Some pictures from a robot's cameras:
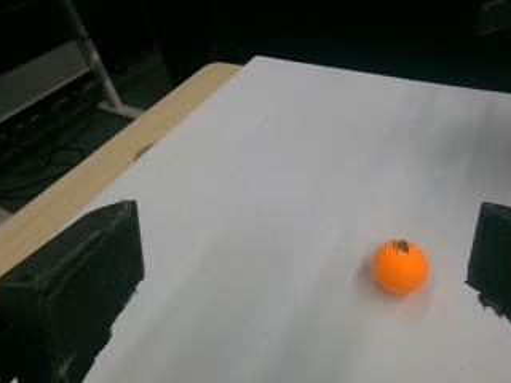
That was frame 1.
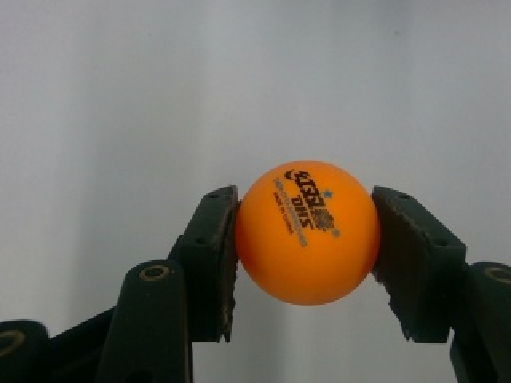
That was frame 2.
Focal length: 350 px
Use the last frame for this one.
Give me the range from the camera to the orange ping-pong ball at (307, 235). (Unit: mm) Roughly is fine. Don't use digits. Sixty-eight millimetres.
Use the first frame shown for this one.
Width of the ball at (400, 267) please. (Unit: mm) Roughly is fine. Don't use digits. Forty millimetres.
